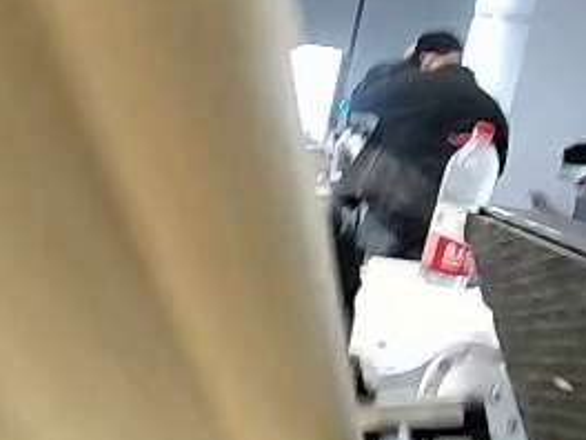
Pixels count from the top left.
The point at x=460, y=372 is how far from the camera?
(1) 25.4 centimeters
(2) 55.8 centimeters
1
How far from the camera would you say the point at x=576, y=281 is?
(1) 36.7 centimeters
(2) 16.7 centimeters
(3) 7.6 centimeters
3
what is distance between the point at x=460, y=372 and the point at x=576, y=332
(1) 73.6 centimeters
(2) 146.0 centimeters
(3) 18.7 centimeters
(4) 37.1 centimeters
3
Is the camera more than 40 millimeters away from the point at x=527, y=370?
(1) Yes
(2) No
1
